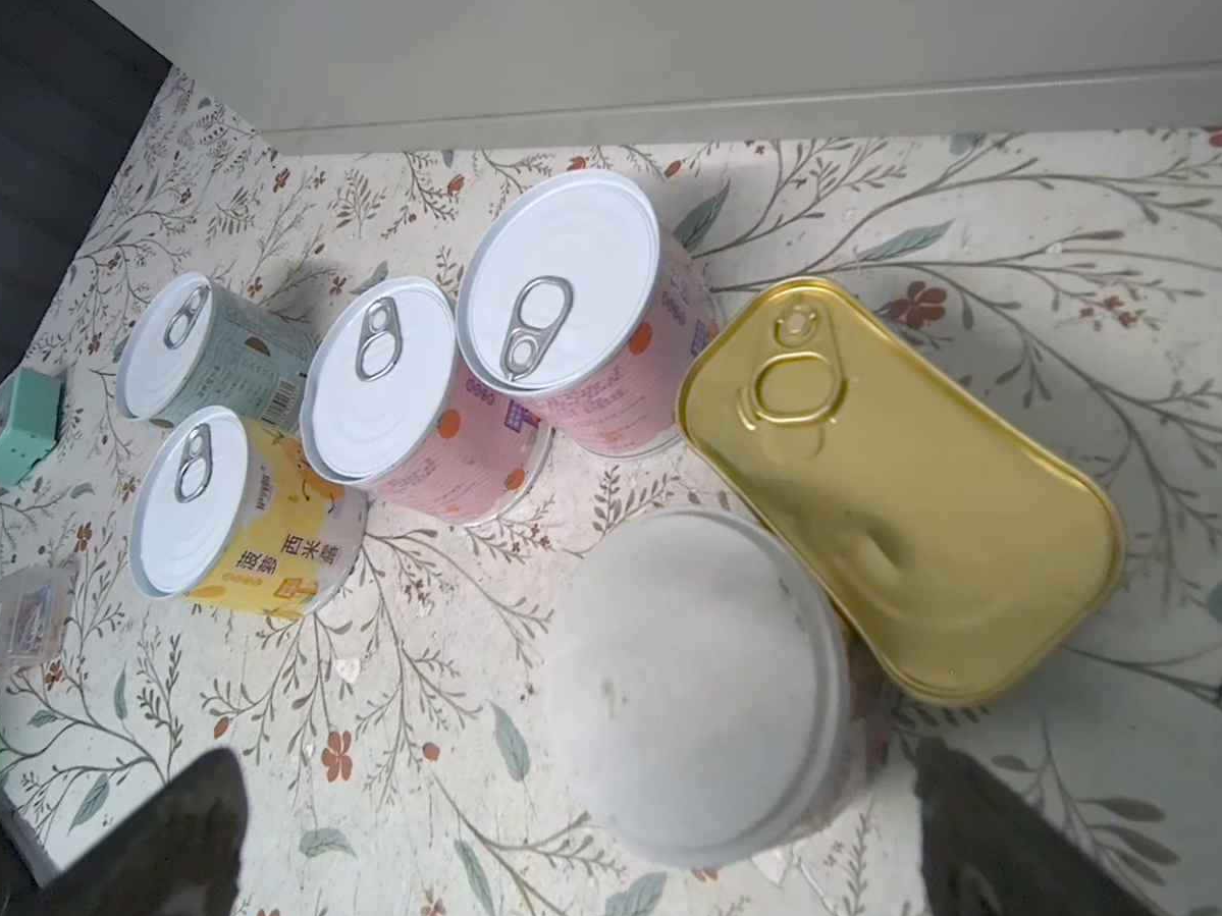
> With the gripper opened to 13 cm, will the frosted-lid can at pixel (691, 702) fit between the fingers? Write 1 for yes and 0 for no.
1
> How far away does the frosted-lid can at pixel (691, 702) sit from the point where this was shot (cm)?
13.6 cm
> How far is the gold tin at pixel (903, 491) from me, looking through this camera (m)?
0.155 m
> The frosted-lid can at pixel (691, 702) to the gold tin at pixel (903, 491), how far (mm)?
66 mm
